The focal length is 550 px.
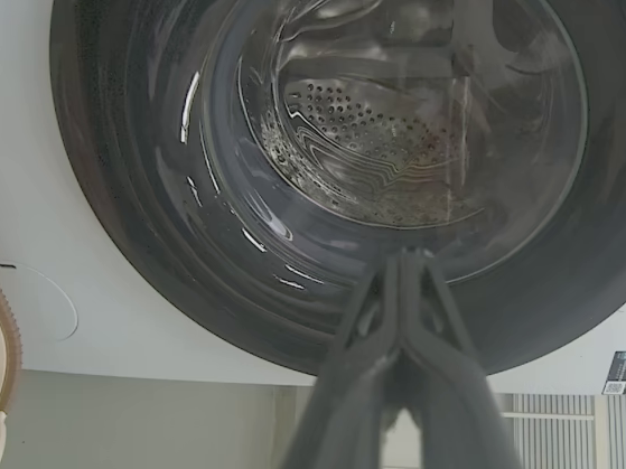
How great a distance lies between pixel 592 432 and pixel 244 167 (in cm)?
177.1

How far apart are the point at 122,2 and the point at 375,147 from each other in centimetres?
22.6

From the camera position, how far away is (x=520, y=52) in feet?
1.334

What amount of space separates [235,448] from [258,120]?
46.34 inches

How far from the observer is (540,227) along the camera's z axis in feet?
1.497

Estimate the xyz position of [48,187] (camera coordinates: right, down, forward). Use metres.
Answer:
(-0.235, -0.042, 0.541)

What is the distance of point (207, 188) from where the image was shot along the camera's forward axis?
0.497 m

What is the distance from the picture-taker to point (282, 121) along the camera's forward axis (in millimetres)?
506

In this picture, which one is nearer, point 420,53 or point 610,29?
point 610,29

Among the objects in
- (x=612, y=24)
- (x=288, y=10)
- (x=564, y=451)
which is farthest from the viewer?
(x=564, y=451)

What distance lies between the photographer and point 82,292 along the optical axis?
0.614 meters

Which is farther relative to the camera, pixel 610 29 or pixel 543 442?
pixel 543 442

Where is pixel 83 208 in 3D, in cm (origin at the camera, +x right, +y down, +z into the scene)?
(-20.8, -2.4, 54.9)

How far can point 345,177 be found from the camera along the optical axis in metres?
0.529

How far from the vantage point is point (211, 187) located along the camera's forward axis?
498mm

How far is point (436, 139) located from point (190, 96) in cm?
20.7

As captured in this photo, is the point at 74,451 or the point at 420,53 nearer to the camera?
the point at 420,53

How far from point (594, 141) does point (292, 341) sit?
1.066 feet

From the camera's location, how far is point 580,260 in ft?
1.455

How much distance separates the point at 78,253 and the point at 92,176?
0.133 m

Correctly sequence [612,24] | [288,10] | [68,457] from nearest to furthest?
[612,24] < [288,10] < [68,457]

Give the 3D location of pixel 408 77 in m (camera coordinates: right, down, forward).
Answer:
(0.079, -0.132, 0.460)

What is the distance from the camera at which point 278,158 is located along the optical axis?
0.522 m
